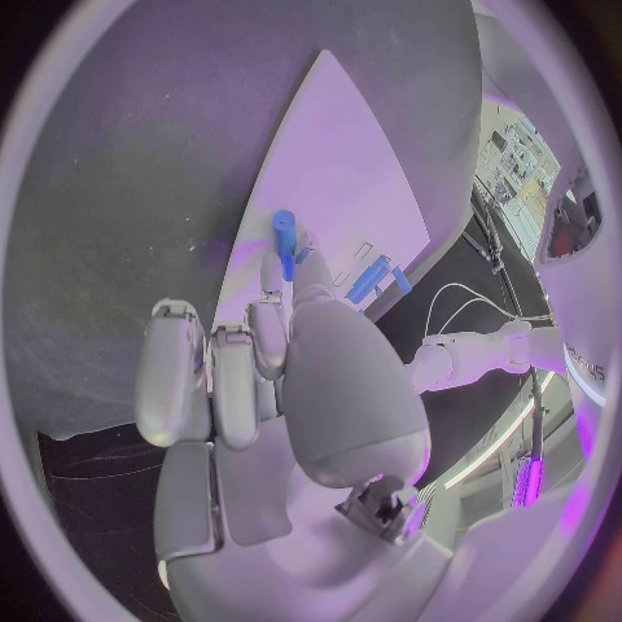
<question>Depth comparison between pixel (x=184, y=280) and pixel (x=363, y=206): which is farther? Reply in plain English.</question>
<answer>Comparing pixel (x=363, y=206) and pixel (x=184, y=280), the more distant object is pixel (x=363, y=206).</answer>
<question>Please report the distance between the lens and pixel (x=397, y=261). Reply in plain English.</question>
<answer>Along the camera's viewing axis, pixel (x=397, y=261) is 11.2 inches out.</answer>
<question>Could you tell me how far apart the board at (x=337, y=170) and the peg at (x=284, y=237) really are? Reply in plain English.</question>
<answer>The actual distance between the board at (x=337, y=170) and the peg at (x=284, y=237) is close to 2.0 inches.</answer>
<question>how far is pixel (x=397, y=261) from pixel (x=202, y=285) in real life
Reply in plain English.</question>
<answer>A straight line from pixel (x=202, y=285) to pixel (x=397, y=261) would be 11.8 inches long.</answer>
<question>Measure the straight-line distance from pixel (x=232, y=141) to pixel (x=184, y=280). Reply in plain English.</question>
<answer>A string stretched from pixel (x=232, y=141) to pixel (x=184, y=280) would measure 3.2 inches.</answer>
